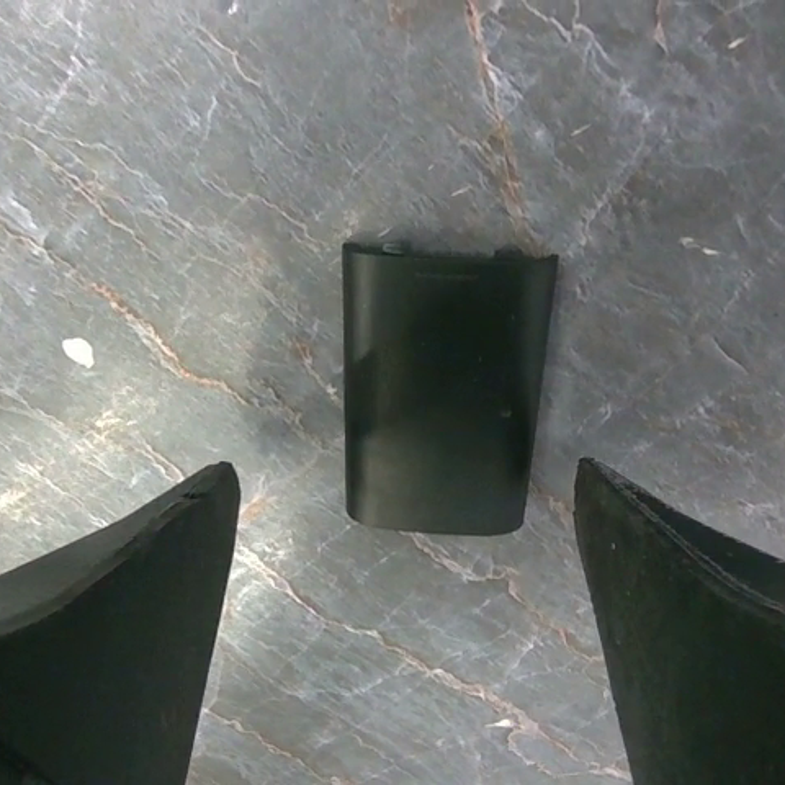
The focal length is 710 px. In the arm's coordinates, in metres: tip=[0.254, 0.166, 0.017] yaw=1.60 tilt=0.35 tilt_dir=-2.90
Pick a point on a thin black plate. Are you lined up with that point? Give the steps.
Thin black plate: at (445, 311)
Spot straight below the gripper: (404, 471)
Gap right in the picture ≈ 0.008 m
Gap up in the picture ≈ 0.037 m
Picture right, in the arm's axes = (cos(yaw), sin(yaw)) = (cos(1.60), sin(1.60)) = (-0.029, 1.000)
Picture up, in the arm's axes = (-sin(yaw), cos(yaw)) = (-1.000, -0.029)
Move = gap right × picture right + gap up × picture up = 0.008 × (-0.029, 1.000) + 0.037 × (-1.000, -0.029) = (-0.037, 0.007) m
New position = tip + move = (0.254, 0.166) + (-0.037, 0.007) = (0.217, 0.173) m
Length of the move = √((-0.037)² + 0.007²) = 0.038 m
Lined up (within 0.02 m)? 0.038 ≥ 0.02, so no
